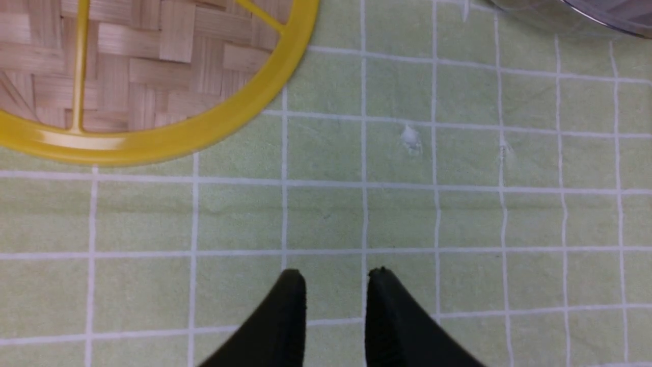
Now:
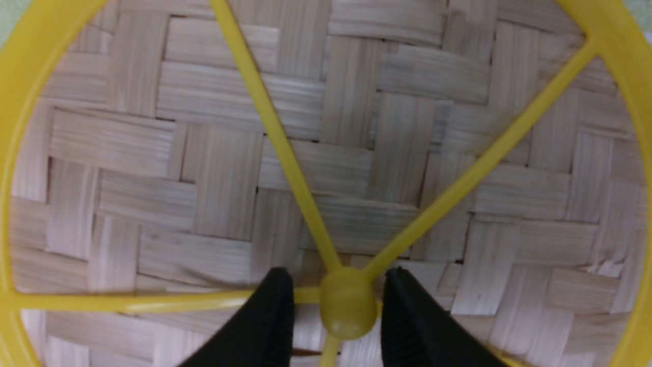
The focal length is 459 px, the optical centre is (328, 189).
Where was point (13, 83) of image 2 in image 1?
out of view
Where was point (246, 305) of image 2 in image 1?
on the gripper
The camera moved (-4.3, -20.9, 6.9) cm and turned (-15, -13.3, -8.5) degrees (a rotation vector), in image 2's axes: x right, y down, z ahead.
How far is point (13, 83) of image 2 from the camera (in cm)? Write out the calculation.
Match in image 1: out of view, so can't triangulate
Depth ≈ 11.5 cm
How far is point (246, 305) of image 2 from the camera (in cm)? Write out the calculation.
Match in image 1: it moves with the camera, so can't triangulate
Depth ≈ 9.5 cm
